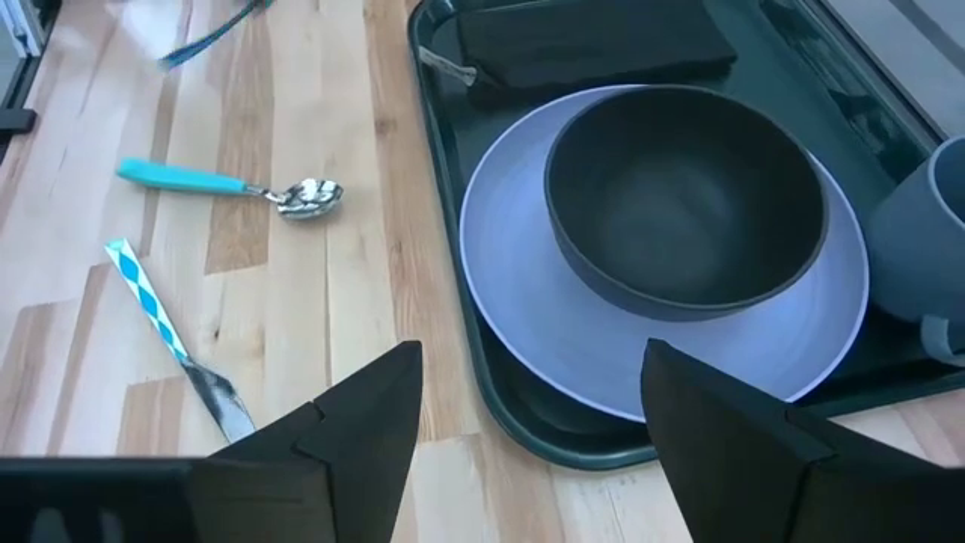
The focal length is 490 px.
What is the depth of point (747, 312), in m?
0.307
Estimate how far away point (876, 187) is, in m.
0.359
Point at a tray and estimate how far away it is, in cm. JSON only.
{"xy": [805, 76], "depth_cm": 41.9}
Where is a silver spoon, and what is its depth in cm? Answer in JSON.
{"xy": [312, 196], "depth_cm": 36.4}
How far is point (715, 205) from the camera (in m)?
0.312
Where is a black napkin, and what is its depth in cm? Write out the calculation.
Pixel: (554, 47)
Opposite edges: (463, 59), (714, 28)
Apparent size = √((714 - 463)² + (59 - 28)²) = 253 px
Real size ≈ 23.2 cm
Depth = focal length · real size / apparent size = 490 · 23.2 / 253 = 44.9 cm
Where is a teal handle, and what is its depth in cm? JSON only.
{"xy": [159, 175], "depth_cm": 38.0}
